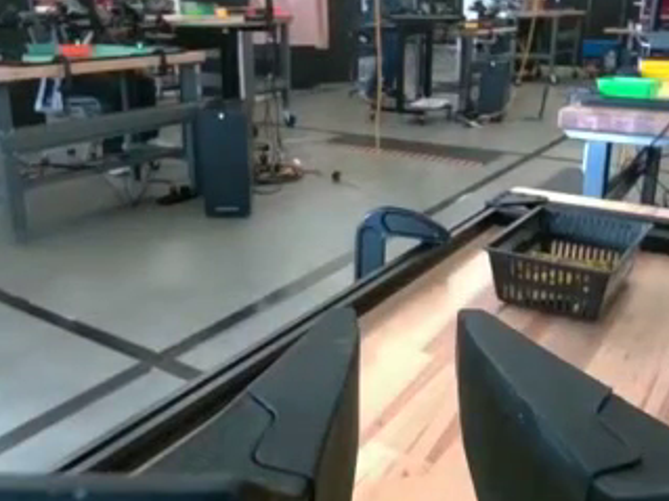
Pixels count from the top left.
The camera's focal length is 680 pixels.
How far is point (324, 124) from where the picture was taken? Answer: Roughly 586 cm from the viewpoint.
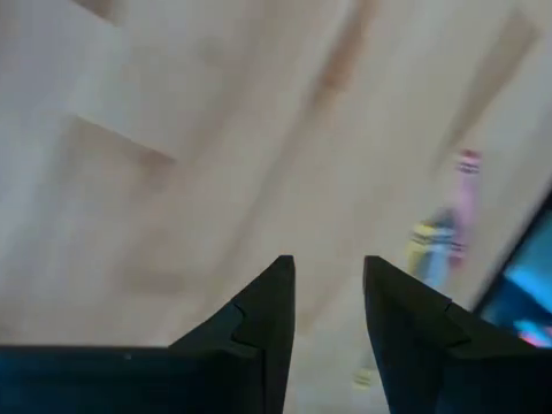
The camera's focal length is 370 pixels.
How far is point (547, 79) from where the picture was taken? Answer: Roughly 24 cm from the viewpoint.
